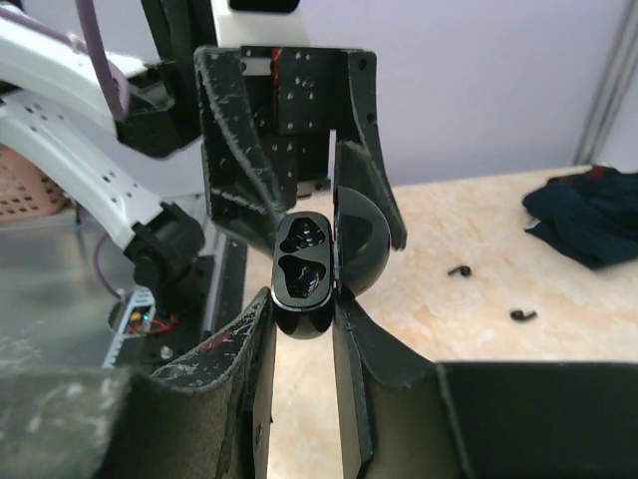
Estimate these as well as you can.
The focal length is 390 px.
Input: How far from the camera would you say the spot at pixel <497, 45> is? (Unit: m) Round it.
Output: 0.67 m
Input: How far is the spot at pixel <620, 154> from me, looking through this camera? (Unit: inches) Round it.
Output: 29 in
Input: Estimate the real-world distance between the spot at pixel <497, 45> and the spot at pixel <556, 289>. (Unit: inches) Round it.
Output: 17 in
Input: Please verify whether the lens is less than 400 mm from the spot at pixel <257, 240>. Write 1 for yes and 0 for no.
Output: 1
